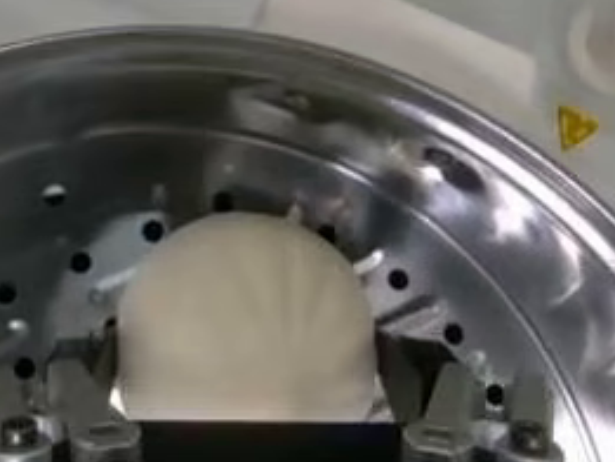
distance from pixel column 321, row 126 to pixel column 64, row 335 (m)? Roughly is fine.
0.10 meters
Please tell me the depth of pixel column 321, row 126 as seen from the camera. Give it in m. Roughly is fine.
0.22 meters
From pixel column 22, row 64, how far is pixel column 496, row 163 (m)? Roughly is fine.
0.12 meters
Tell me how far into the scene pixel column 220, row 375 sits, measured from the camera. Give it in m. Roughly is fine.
0.23 meters
